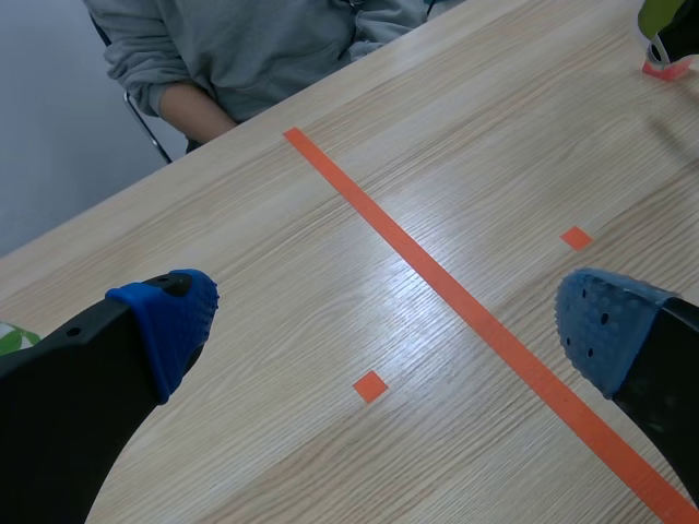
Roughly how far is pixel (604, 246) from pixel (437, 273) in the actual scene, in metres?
0.136

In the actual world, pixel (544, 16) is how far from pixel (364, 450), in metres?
0.539

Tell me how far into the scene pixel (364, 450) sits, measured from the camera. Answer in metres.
0.300

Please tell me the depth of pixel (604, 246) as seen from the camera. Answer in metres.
0.345

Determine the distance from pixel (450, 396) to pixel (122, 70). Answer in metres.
0.682

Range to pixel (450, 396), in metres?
0.308

